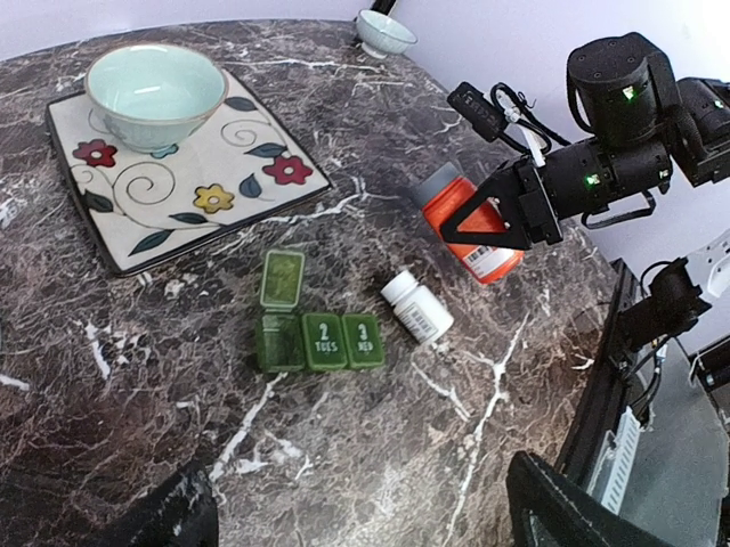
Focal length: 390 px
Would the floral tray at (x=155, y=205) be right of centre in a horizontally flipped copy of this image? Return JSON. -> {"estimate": "yes"}
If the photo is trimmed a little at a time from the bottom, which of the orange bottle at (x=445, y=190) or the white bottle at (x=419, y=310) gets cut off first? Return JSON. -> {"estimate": "the white bottle"}
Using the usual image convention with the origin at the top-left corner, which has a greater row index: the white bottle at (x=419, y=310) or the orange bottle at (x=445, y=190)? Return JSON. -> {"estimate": "the white bottle"}
